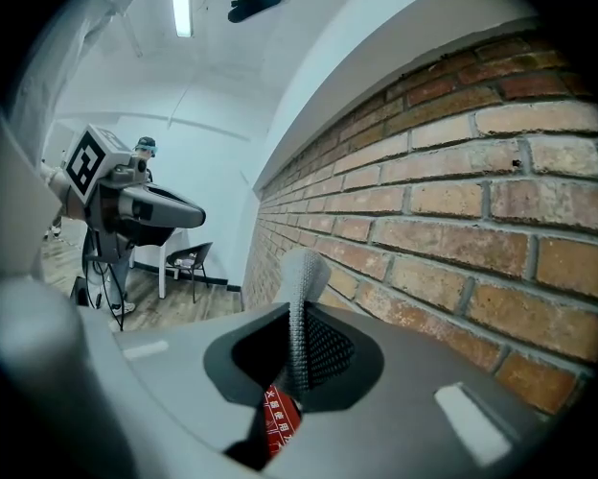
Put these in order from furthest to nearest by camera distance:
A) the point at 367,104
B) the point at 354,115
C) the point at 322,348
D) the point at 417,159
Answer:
the point at 354,115 → the point at 367,104 → the point at 417,159 → the point at 322,348

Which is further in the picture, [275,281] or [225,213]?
[225,213]

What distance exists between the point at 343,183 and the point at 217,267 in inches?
79.62

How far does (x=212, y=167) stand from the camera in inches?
64.13

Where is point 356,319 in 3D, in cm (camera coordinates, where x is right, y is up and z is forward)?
(3.5, -4.8, 7.9)

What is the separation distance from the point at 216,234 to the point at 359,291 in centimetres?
196.4

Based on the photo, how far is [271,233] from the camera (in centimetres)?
94.2

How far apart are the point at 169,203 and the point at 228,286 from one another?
6.707 feet

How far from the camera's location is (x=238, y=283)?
1906mm

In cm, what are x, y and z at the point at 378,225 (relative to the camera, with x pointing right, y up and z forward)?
(14.6, 2.6, 24.7)

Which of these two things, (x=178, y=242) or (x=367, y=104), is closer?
(x=367, y=104)

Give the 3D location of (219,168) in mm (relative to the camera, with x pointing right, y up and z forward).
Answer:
(-1056, 936, 1666)

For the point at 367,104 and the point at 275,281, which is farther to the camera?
the point at 275,281

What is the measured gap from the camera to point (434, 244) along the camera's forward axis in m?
0.153

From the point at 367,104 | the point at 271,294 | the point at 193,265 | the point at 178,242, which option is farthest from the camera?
the point at 178,242

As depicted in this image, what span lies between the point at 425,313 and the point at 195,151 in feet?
7.943

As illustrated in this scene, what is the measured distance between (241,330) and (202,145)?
7.650 feet

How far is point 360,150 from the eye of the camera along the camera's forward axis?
1.024ft

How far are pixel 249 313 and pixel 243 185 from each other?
201.6 cm

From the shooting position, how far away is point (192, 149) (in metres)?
1.480

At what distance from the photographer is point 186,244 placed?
65.60 inches

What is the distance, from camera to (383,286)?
214mm

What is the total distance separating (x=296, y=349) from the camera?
0.286 feet
